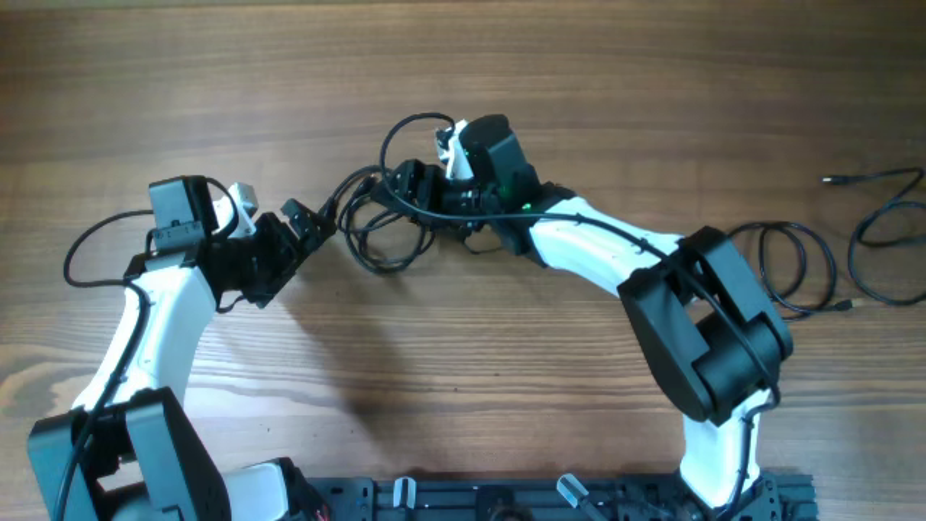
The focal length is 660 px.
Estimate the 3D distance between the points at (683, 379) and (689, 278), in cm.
8.6
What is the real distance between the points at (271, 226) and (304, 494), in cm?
30.2
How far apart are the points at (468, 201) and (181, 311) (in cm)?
34.7
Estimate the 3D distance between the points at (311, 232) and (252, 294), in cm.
11.2
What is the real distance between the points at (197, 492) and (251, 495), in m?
0.180
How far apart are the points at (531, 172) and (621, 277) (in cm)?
22.2
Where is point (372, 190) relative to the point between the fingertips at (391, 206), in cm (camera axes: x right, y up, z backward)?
-1.9, 1.7, 4.0
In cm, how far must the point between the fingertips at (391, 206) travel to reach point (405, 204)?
9.5
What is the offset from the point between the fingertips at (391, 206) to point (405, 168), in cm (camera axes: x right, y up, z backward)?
2.7, 3.8, 8.6
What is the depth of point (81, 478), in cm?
42.2
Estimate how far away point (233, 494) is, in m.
0.564
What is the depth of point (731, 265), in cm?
50.0
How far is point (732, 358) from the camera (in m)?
0.494
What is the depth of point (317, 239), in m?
0.763
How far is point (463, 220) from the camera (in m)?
0.792
